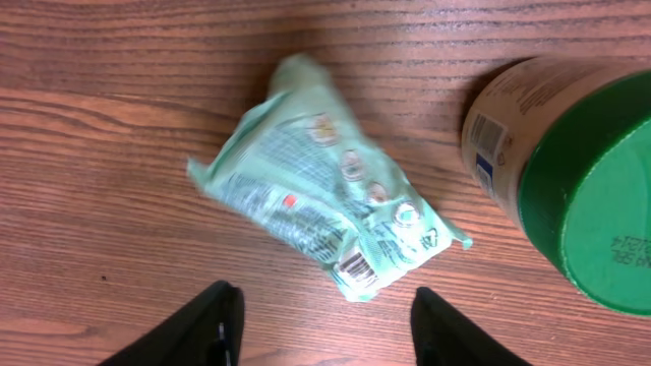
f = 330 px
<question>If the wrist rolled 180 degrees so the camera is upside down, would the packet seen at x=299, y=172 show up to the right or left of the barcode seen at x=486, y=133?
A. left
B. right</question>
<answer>B. right</answer>
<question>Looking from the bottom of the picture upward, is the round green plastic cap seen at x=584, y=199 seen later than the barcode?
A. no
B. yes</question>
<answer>A. no</answer>
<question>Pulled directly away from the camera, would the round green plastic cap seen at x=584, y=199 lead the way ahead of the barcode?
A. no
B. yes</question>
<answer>A. no</answer>
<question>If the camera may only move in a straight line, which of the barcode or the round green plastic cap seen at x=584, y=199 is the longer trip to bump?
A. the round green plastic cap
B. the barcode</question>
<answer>B. the barcode</answer>
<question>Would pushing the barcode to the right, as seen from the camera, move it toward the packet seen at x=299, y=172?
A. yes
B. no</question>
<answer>B. no</answer>
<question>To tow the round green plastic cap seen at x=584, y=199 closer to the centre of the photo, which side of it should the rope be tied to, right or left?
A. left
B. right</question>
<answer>A. left</answer>
